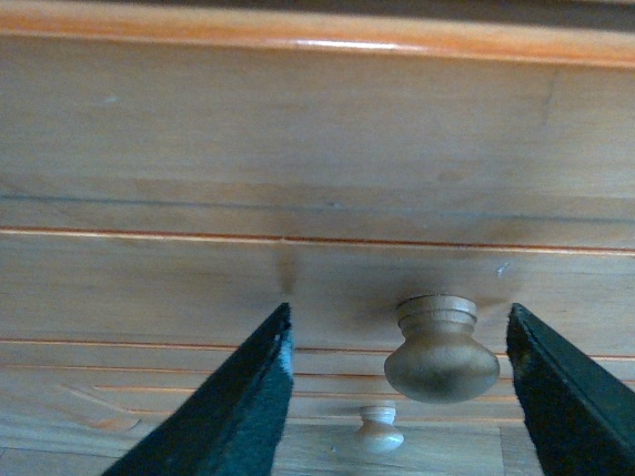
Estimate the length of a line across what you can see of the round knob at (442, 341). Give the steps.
Physical size ≈ 2.4 cm
Endpoints: (442, 294), (442, 403)
Size in the image = 403 − 294 = 109 px
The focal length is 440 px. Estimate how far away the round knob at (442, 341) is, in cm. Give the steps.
Distance from the camera = focal length × physical size / size in the image = 440 × 2.4 / 109 = 9.7 cm
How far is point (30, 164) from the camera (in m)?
0.063
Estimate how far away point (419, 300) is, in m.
0.099
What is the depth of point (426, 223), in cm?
7.3
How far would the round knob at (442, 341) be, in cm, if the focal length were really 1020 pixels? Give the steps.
Distance from the camera = focal length × physical size / size in the image = 1020 × 2.4 / 109 = 22.5 cm
